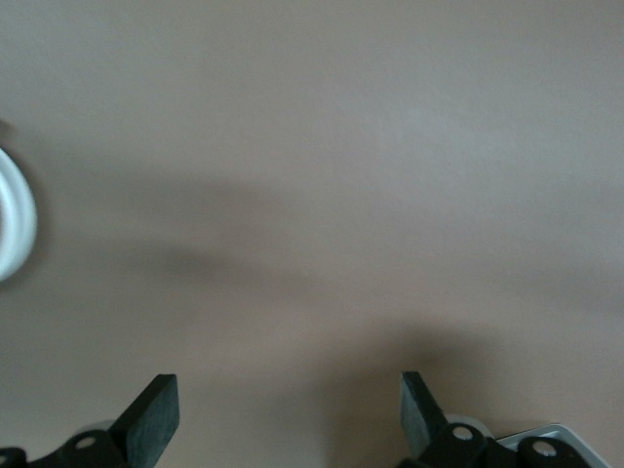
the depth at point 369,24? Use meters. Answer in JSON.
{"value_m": 0.323}

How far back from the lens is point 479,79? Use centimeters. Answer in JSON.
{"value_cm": 33.9}

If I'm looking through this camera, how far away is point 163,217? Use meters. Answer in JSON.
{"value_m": 0.354}

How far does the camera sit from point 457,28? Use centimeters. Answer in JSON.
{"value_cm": 32.8}

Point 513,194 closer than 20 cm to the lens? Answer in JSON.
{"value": false}

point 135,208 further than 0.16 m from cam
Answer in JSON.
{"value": true}

